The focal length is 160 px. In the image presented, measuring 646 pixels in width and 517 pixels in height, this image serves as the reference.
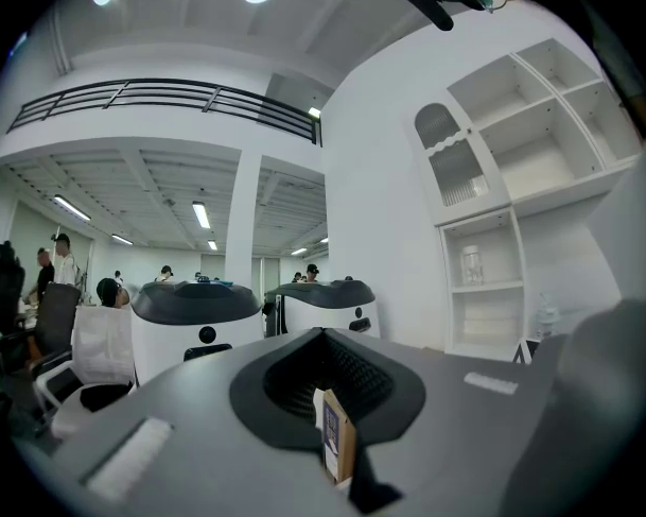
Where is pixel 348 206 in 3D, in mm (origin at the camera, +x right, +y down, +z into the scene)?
(226, -461, 1363)

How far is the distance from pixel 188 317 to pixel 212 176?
7.594 feet

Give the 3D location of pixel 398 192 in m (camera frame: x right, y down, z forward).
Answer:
(0.483, -0.420, 0.922)

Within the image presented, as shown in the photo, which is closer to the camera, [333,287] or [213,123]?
[333,287]

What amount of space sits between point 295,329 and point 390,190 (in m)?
1.015

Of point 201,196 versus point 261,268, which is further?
point 261,268

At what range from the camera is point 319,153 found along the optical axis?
70.14 inches

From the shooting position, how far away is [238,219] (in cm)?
117.7

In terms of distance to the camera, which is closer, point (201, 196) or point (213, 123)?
point (213, 123)

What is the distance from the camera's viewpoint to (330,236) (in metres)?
1.605

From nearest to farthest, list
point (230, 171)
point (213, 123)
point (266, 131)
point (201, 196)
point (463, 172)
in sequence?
1. point (463, 172)
2. point (213, 123)
3. point (266, 131)
4. point (230, 171)
5. point (201, 196)

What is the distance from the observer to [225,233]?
3.819 metres

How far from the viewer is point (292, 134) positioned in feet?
5.993

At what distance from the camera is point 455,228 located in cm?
50.5

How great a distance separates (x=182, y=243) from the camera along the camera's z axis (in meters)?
3.946

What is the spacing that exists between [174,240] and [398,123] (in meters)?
5.744

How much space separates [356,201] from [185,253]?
5507 millimetres

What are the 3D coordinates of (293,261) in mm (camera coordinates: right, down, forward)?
(-970, 105, 5156)

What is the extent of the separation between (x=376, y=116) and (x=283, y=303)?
1.601 meters

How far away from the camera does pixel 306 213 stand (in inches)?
129.68

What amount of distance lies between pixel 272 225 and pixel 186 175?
2.214 m

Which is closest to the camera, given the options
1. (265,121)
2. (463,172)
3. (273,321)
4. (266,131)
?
(463,172)

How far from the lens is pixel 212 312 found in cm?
42.6
